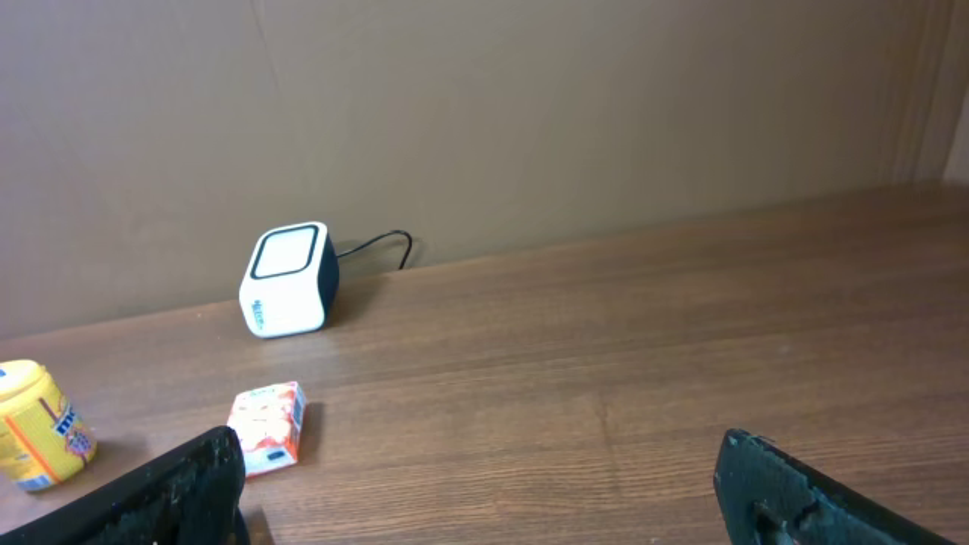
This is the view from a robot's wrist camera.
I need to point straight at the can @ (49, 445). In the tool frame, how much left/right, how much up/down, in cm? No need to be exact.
The gripper should go 33 cm left and 21 cm down.

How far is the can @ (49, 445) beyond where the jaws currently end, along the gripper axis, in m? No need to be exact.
Estimated 0.21 m.

